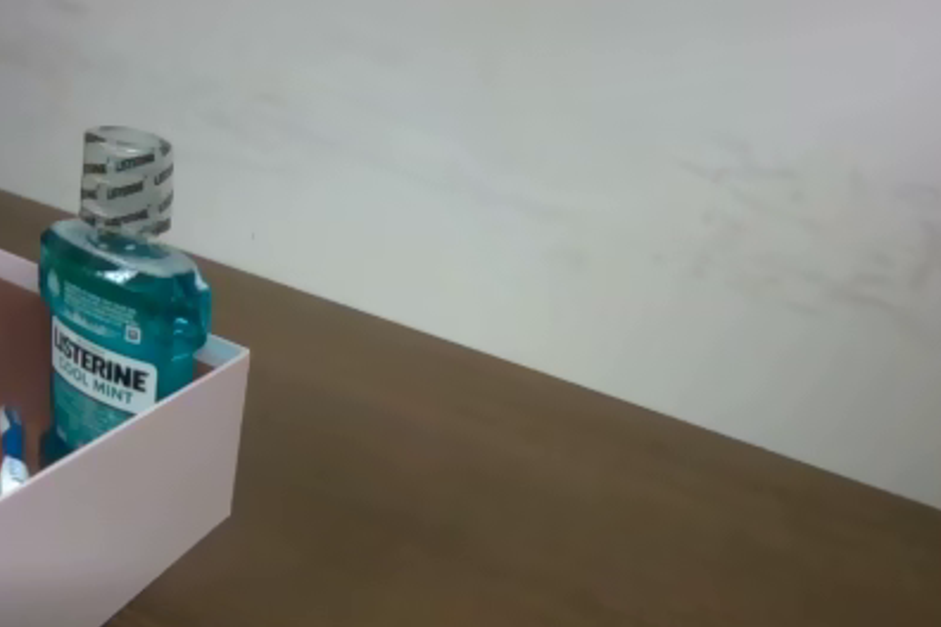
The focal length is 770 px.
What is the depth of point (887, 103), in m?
0.50
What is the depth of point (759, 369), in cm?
59.3
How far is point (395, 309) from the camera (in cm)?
65.8
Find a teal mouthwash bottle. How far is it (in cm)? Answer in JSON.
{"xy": [124, 290], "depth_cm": 29.0}
